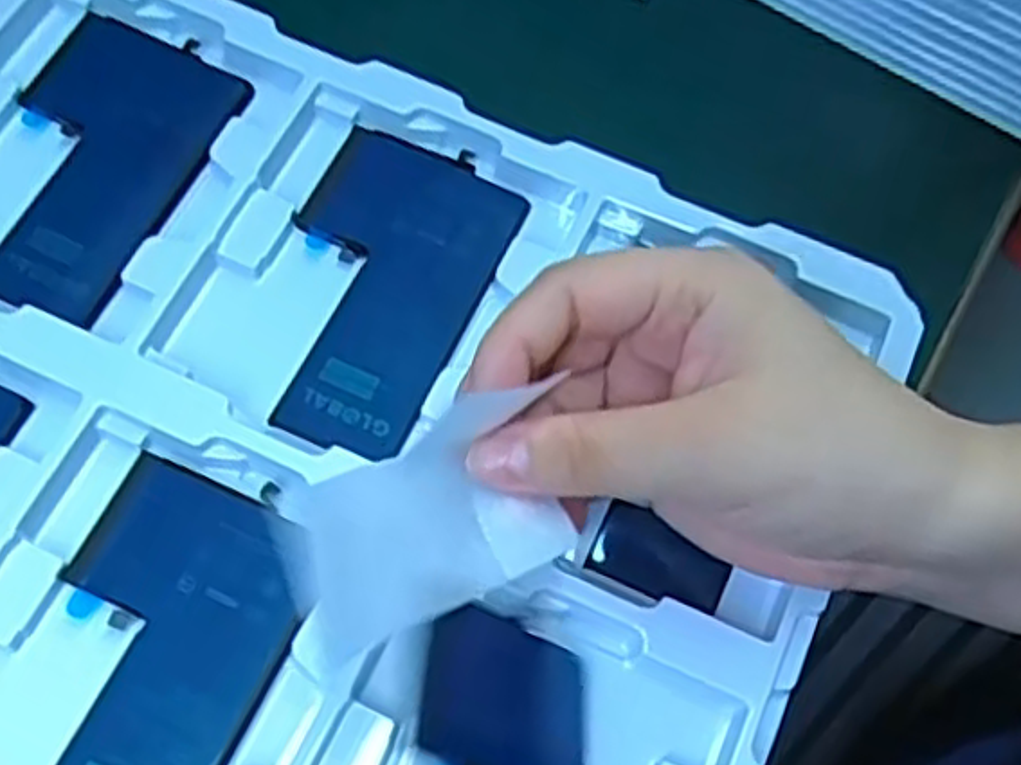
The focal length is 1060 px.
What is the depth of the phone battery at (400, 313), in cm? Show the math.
Edges: (444, 156), (294, 436)
Actual size ≈ 9.9 cm
Apparent size = √((444 - 294)² + (436 - 156)²) = 318 px
Depth = focal length × actual size / apparent size = 1060 × 9.9 / 318 = 33.0 cm
